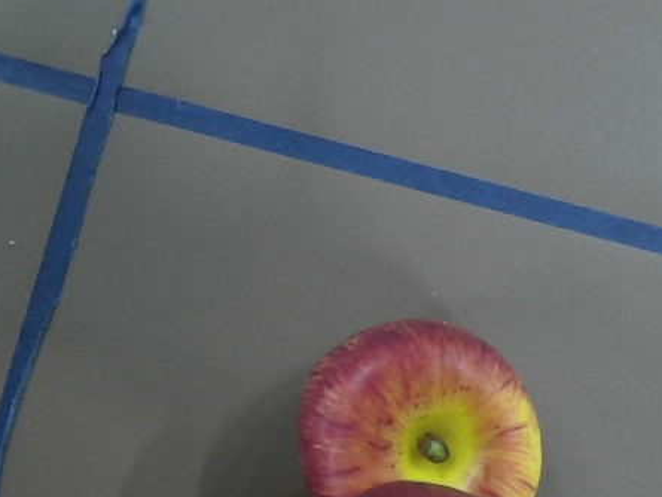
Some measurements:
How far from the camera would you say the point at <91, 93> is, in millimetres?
Approx. 250 mm
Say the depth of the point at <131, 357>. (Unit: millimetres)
Approx. 238 mm
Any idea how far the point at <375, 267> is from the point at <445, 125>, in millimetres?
Approx. 57 mm
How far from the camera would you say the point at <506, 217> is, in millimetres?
Approx. 245 mm
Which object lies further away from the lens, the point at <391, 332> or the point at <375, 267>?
The point at <375, 267>
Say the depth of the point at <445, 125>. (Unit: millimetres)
Approx. 250 mm
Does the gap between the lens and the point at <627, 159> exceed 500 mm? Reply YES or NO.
NO
